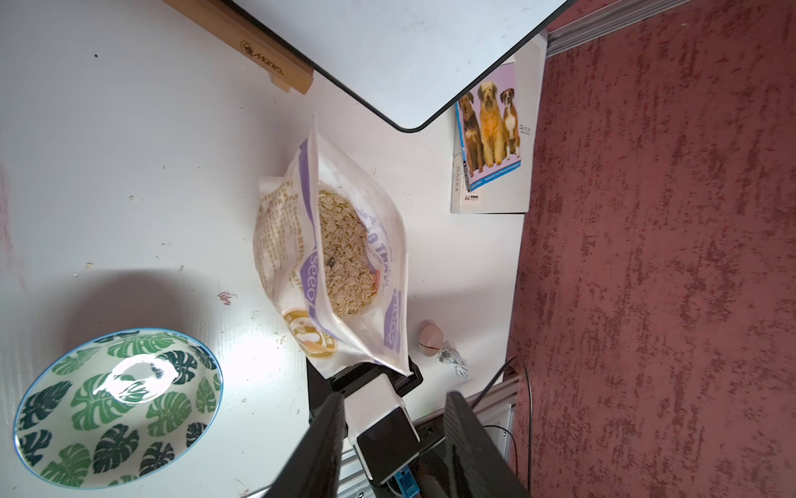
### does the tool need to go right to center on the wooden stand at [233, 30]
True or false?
false

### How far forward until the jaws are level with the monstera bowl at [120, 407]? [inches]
4.0 inches

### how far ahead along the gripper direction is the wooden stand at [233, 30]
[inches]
8.5 inches

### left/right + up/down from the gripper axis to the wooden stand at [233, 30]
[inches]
5.2 inches left / 5.3 inches up

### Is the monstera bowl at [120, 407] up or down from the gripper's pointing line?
down

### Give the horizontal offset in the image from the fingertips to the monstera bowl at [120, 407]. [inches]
9.7 inches left

